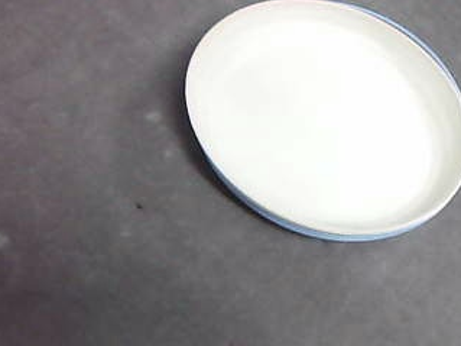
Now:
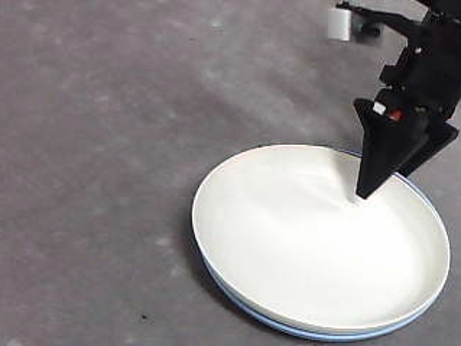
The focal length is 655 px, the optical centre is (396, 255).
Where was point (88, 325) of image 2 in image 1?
[79, 216]
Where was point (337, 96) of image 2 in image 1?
out of view
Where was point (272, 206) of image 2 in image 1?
[274, 75]
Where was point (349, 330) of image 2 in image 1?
[360, 228]
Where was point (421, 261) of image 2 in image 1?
[439, 146]
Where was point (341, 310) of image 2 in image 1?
[352, 203]
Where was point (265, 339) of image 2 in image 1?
[270, 233]
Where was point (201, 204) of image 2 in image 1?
[195, 76]
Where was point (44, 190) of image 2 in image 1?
[13, 49]
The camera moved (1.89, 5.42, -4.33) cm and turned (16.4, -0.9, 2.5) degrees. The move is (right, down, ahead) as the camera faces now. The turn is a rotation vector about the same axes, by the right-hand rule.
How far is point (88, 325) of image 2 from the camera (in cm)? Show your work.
Same point in image 1: (79, 216)
Lens distortion: small
Without the rotation = (79, 216) rotated by (-16.4, 0.9, -2.5) degrees = (86, 420)
Disparity in y = 420 - 325 = 95 px
Pixels from centre = 420 - 255 = 165 px
Depth = (focal length × move down - pixels from centre × move ahead) / disparity = (655 × 5.42 - 165 × (-4.33)) / 95 = (3550.1 - (-714.45)) / 95 = 4264.55 / 95 = 44.9 cm
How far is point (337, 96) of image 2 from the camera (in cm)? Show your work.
Same point in image 1: out of view, so can't triangulate
Depth by eye ≈ 67.9 cm
